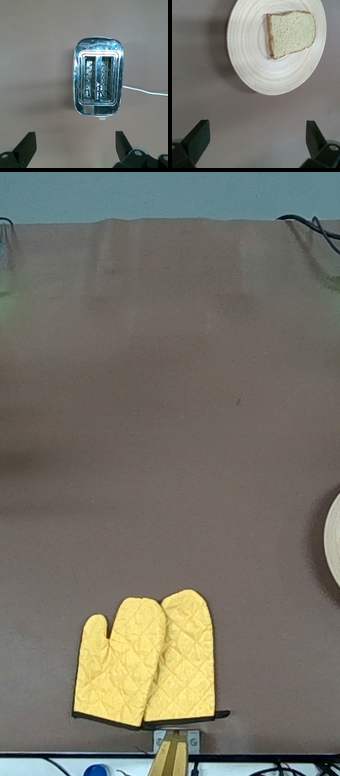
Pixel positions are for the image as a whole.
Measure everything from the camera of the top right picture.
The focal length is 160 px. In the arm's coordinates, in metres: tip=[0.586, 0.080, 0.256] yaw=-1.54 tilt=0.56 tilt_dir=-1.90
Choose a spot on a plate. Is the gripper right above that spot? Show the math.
Plate: pixel (254, 62)
Where the gripper would land: (207, 70)
Error right in the picture ≈ 0.111 m
Error up in the picture ≈ 0.007 m
Picture right, in the arm's axes = (cos(yaw), sin(yaw)) = (cos(-1.54), sin(-1.54)) = (0.031, -1.000)
Picture up, in the arm's axes = (-sin(yaw), cos(yaw)) = (1.000, 0.031)
Move = error right * picture right + error up * picture up = 0.111 * (0.031, -1.000) + 0.007 * (1.000, 0.031) = (0.010, -0.111) m
Goal = tip + move = (0.586, 0.080) + (0.010, -0.111) = (0.596, -0.031) m
Length of the move = sqrt(0.010^2 + (-0.111)^2) = 0.111 m
Lined up (within 0.02 m)? 0.111 >= 0.02, so no
